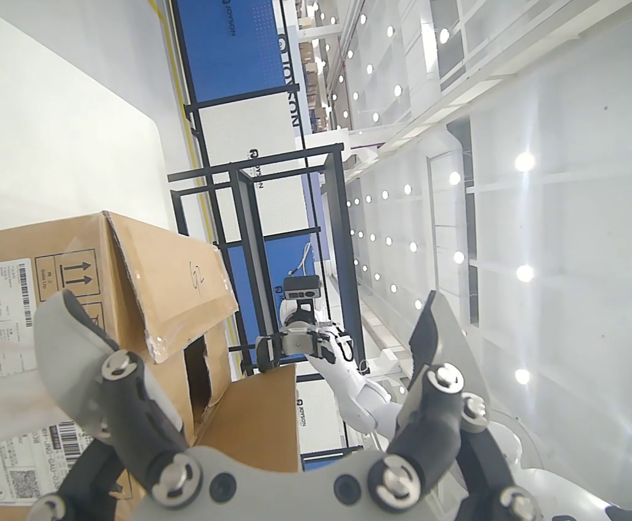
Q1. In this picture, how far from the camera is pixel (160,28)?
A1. About 99.4 in from the camera.

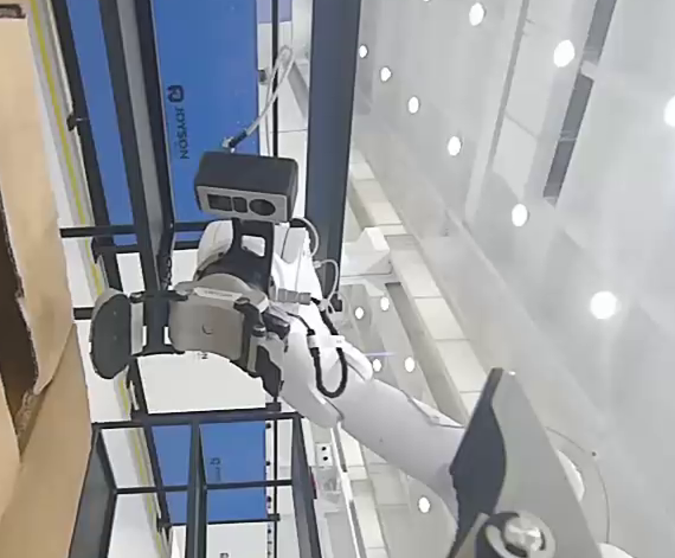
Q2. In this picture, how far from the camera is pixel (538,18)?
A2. About 218.7 in from the camera.

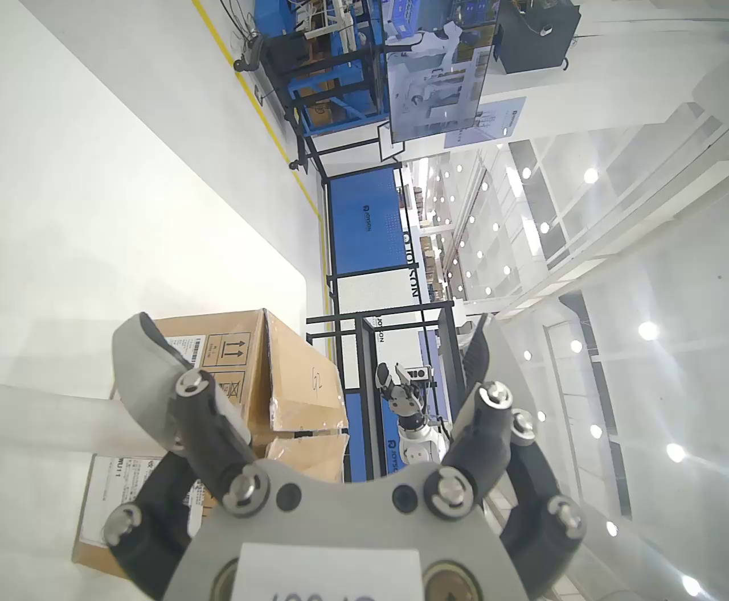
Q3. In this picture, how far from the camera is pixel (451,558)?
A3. About 1.9 in from the camera.

